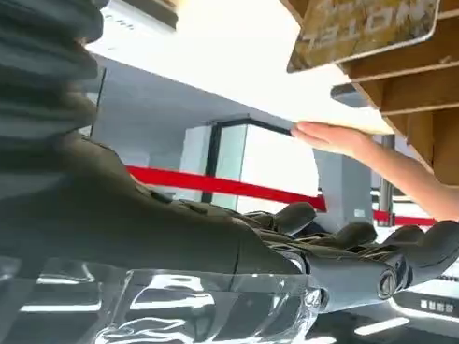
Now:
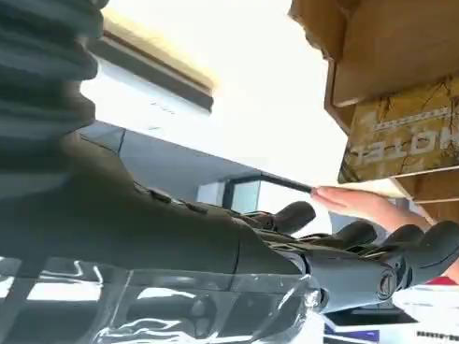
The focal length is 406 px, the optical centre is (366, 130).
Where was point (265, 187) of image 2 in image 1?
[253, 131]
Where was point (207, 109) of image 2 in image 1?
[171, 26]
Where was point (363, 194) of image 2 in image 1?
[345, 131]
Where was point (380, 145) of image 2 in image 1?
[334, 29]
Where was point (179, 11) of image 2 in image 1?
out of view
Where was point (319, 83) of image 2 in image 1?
out of view
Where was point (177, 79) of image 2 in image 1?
out of view
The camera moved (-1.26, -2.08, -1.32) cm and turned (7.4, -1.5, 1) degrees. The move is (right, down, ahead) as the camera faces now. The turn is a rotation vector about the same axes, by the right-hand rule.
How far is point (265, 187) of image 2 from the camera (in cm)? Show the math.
Match in image 1: (253, 131)
Lens distortion: small
With the camera's turn undone = (253, 131) rotated by (-7.4, 1.5, -1) degrees = (264, 185)
Disparity in y = 185 - 187 = -2 px, too small to triangulate
Depth: about 351.0 cm
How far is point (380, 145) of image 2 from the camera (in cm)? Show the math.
Match in image 1: (334, 29)
Lens distortion: small
With the camera's turn undone = (334, 29) rotated by (-7.4, 1.5, -1) degrees = (344, 84)
Disparity in y = 84 - 145 = -61 px
Pixels from centre = 84 - 130 = -46 px
Depth = (focal length * move down - pixels from centre * move ahead) / disparity = (406 * (-2.08) - (-46) * (-1.32)) / (-61) = (-844.48 - 60.72) / (-61) = -905.2 / (-61) = 14.8 cm
